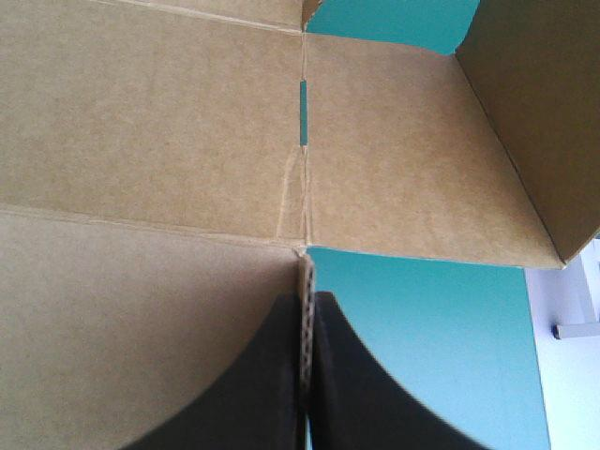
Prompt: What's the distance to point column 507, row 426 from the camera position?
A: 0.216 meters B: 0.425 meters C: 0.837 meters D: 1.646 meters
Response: B

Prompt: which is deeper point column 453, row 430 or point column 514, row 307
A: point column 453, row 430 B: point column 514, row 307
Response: B

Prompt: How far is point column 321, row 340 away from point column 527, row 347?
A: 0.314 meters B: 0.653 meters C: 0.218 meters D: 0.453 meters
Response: D

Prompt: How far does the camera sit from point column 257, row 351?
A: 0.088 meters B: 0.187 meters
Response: A

